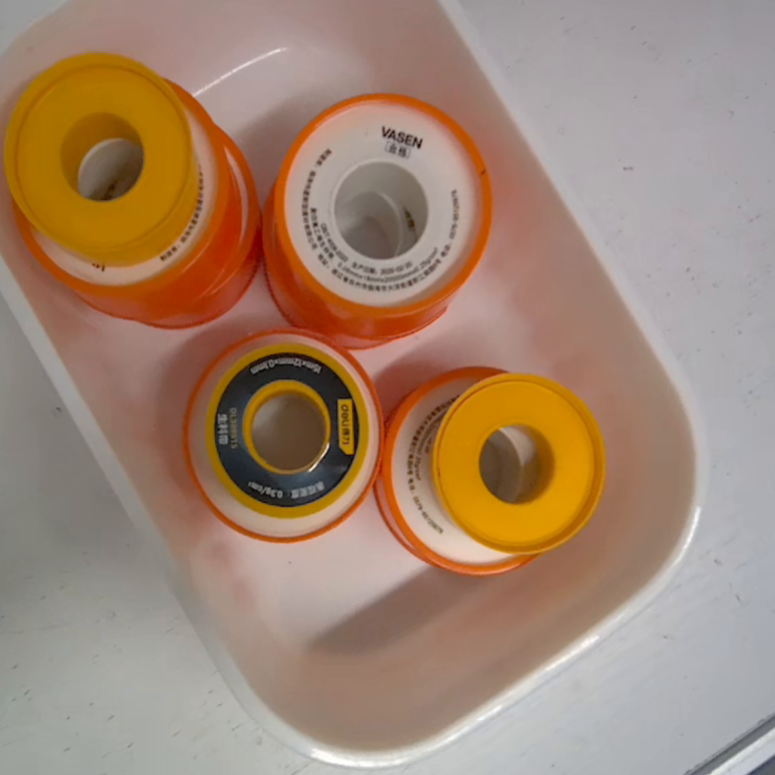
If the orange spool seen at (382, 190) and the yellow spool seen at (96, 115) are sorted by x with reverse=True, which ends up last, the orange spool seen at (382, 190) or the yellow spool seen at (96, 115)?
The yellow spool
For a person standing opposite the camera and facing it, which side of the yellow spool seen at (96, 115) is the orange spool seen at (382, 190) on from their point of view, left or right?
Left
